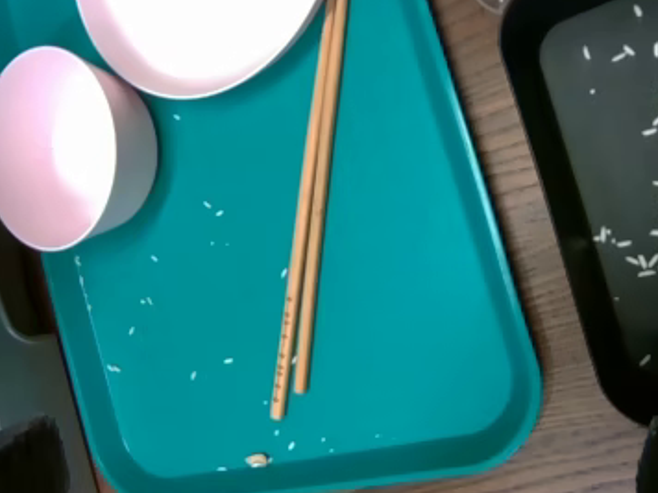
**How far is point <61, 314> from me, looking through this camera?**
Point <61, 314> has a depth from the camera of 415 mm.

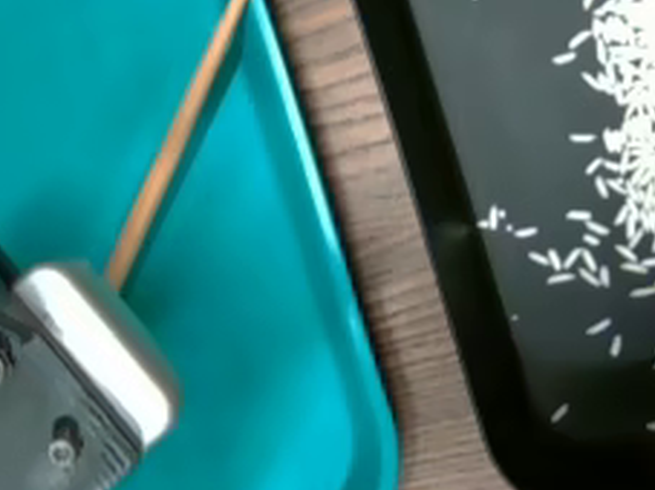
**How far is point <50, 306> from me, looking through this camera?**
Point <50, 306> has a depth from the camera of 171 mm.

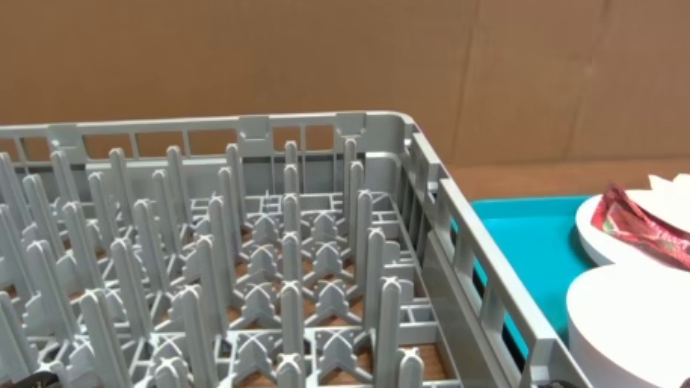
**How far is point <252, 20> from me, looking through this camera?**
Point <252, 20> has a depth from the camera of 547 mm.

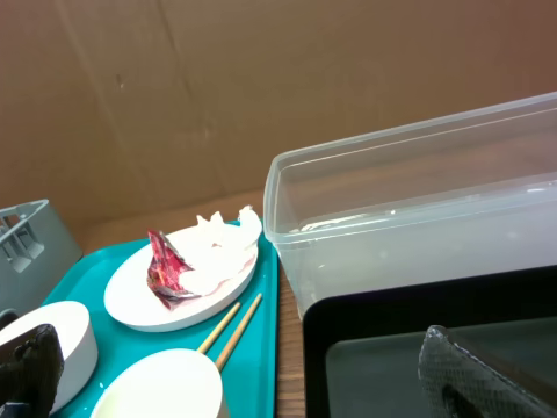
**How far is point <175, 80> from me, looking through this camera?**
Point <175, 80> has a depth from the camera of 551 mm.

